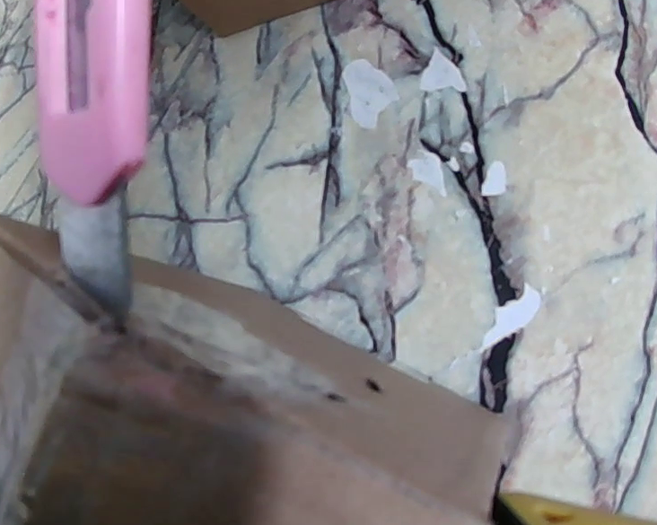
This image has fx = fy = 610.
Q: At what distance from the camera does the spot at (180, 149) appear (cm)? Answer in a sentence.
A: The depth is 30.6 centimeters.
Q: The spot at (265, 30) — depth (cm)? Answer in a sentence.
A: It's roughly 30.1 centimeters from the lens.
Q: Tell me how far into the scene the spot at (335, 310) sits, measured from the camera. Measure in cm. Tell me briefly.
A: Approximately 26.2 centimeters.
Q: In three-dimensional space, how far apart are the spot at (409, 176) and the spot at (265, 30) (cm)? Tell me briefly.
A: Roughly 11.6 centimeters.
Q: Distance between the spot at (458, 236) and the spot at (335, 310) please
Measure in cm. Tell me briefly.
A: ~6.2 centimeters
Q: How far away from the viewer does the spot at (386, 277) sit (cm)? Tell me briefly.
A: Depth: 25.6 centimeters.
